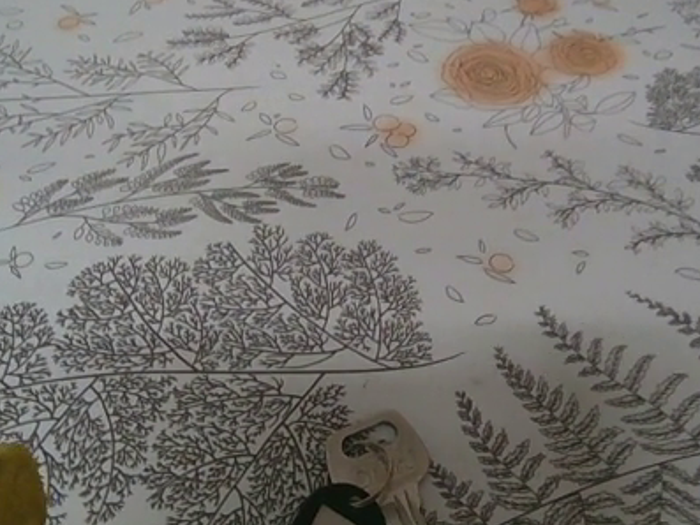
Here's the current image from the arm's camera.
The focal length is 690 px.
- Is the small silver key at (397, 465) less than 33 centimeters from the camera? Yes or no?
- Yes.
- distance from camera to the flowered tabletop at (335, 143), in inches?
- 9.7 inches.
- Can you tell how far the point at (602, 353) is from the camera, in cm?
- 19.6 centimeters.
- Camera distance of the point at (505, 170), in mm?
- 238 millimeters.
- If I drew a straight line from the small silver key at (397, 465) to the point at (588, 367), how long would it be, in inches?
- 2.4 inches.
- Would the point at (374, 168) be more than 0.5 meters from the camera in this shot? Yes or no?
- No.
